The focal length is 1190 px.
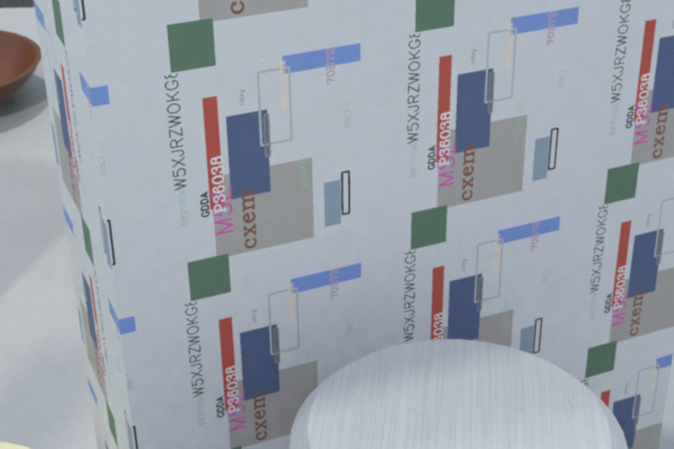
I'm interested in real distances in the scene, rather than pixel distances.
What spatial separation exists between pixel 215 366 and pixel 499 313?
0.275 ft

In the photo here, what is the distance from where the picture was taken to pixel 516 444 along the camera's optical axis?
10.05 inches

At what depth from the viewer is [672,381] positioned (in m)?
0.455

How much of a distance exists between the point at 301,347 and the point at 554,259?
0.077m

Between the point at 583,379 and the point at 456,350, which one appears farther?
the point at 583,379

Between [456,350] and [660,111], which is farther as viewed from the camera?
[660,111]

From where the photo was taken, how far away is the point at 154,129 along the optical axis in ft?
0.880

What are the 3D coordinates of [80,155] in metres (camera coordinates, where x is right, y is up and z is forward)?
(-0.062, 0.017, 0.290)

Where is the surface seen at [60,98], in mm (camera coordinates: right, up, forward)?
(-70, 32, 301)

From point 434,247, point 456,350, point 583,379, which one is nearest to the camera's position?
point 456,350

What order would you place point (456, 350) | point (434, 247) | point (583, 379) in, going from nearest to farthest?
point (456, 350)
point (434, 247)
point (583, 379)

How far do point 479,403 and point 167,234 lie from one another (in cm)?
8.3

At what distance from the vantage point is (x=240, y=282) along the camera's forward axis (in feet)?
0.972

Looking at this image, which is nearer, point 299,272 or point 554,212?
point 299,272

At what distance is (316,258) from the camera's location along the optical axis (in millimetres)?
302

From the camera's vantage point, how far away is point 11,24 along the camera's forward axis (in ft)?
2.663

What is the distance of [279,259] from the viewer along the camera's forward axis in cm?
29.8

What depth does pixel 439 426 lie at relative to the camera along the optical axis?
10.26 inches

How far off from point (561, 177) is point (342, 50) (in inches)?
3.12

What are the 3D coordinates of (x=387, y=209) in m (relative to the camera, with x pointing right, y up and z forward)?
(0.013, 0.004, 0.304)

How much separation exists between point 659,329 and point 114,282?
17.5 cm

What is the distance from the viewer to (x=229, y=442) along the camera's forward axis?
12.54 inches

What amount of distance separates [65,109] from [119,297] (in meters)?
0.050
